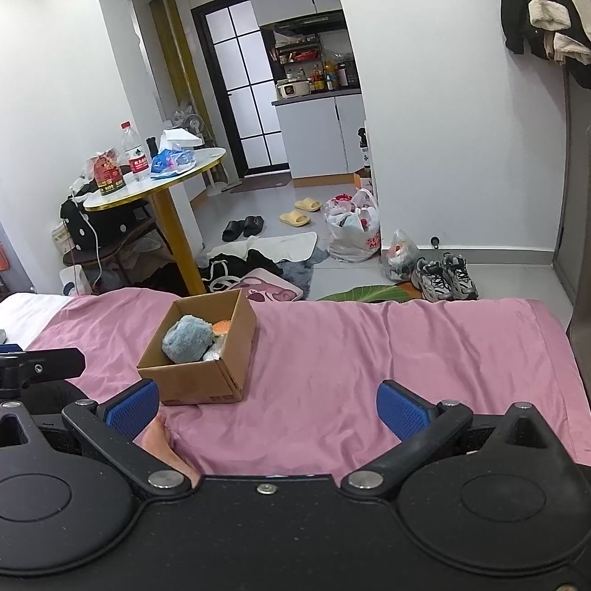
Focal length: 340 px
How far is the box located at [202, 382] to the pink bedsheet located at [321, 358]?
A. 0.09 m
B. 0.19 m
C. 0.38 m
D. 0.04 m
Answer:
B.
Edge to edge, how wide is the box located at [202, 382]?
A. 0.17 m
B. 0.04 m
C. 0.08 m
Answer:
A.
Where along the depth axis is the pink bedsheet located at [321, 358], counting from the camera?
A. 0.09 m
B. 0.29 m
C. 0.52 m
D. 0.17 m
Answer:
C.
